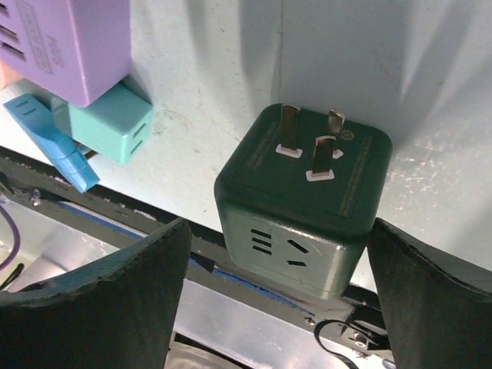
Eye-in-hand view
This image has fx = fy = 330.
Query: To bring the dark green plug cube @ (297,221) toward the purple power strip, should the gripper drag it rightward in the image?
Result: no
Query: Which side of centre, left or right, is the only one the purple power strip is absent from?
Result: right
